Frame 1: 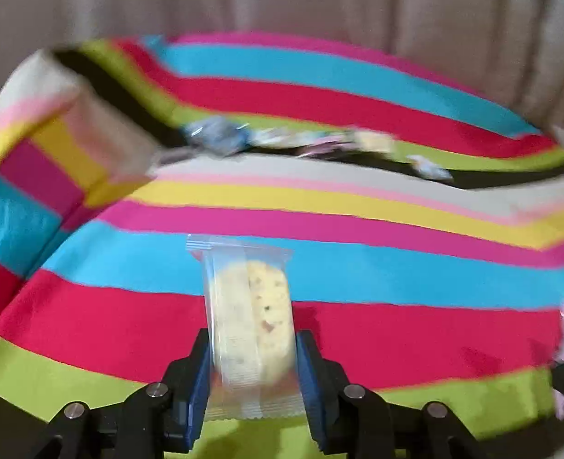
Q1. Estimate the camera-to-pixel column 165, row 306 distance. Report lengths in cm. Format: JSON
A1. {"value_cm": 16.8}

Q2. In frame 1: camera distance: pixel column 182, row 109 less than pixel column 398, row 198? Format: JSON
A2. {"value": false}

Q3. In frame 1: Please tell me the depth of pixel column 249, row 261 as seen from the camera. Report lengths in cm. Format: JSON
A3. {"value_cm": 12.0}

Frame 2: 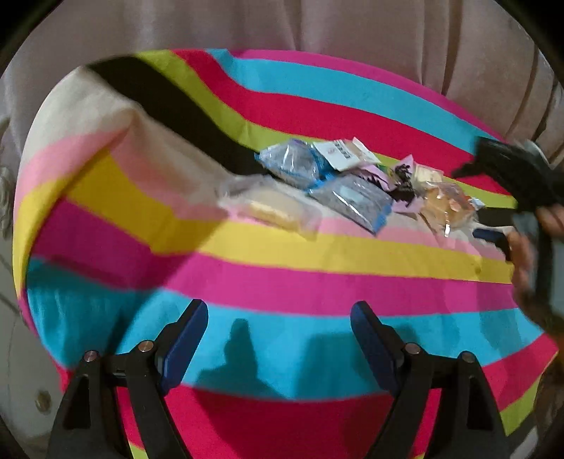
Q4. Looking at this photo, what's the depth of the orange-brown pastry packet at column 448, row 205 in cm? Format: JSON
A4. {"value_cm": 21.0}

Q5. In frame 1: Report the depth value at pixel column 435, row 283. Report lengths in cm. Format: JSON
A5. {"value_cm": 21.2}

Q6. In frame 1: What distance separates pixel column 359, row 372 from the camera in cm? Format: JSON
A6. {"value_cm": 14.8}

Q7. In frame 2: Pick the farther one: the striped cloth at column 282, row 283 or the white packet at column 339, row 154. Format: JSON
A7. {"value": "white packet"}

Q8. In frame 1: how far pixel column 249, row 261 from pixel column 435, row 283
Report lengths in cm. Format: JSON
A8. {"value_cm": 17.5}

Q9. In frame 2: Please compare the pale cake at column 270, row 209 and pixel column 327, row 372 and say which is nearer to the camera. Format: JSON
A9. {"value": "pixel column 327, row 372"}

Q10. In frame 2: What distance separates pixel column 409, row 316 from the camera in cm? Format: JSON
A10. {"value_cm": 15.3}

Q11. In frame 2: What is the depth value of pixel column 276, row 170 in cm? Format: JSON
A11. {"value_cm": 24.8}

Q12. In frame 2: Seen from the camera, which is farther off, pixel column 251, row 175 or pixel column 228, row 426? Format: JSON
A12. {"value": "pixel column 251, row 175"}

